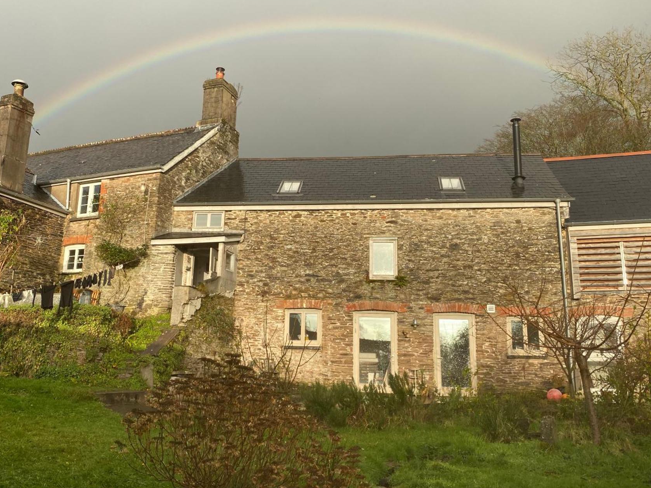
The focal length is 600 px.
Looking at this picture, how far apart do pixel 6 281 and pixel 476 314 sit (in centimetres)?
1487

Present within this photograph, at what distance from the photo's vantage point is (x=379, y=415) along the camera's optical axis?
11.8m

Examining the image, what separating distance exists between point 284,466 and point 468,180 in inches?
591

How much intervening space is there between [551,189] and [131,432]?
14.0 meters

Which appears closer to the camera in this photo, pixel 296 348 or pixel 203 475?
pixel 203 475

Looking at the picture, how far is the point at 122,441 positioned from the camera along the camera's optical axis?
30.3 ft

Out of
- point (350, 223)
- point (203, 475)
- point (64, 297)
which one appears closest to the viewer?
point (203, 475)

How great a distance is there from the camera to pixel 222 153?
78.4 ft

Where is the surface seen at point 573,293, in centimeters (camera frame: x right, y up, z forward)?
(700, -139, 1734)

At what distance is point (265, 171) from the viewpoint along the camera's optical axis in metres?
22.1

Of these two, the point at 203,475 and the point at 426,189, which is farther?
the point at 426,189

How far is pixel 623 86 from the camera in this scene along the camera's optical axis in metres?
29.7

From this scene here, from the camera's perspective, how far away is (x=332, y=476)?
645 cm

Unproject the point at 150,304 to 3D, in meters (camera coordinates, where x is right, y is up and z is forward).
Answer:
(-5.66, -1.96, 19.35)

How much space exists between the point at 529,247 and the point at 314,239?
6326mm

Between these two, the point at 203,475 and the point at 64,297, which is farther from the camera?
the point at 64,297

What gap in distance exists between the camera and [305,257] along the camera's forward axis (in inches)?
730

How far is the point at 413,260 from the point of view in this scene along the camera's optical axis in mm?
18079

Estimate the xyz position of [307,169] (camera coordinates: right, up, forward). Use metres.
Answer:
(-0.64, 2.71, 21.80)

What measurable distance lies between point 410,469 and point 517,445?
236 cm

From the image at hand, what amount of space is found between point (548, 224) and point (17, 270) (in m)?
16.9

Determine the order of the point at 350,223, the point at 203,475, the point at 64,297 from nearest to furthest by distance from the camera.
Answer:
the point at 203,475
the point at 64,297
the point at 350,223

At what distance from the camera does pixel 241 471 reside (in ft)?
19.6
